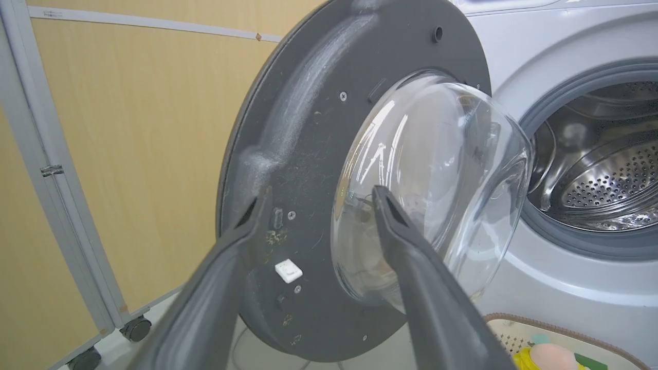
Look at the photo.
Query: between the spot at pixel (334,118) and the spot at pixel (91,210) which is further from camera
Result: the spot at pixel (91,210)
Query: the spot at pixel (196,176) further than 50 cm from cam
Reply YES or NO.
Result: YES
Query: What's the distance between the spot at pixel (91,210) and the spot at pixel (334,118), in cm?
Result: 63.1 cm
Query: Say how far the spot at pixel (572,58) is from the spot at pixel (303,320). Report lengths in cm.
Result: 56.9 cm
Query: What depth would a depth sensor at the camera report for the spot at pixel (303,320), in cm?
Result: 25.5 cm
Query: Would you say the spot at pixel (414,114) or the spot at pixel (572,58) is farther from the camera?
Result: the spot at pixel (572,58)
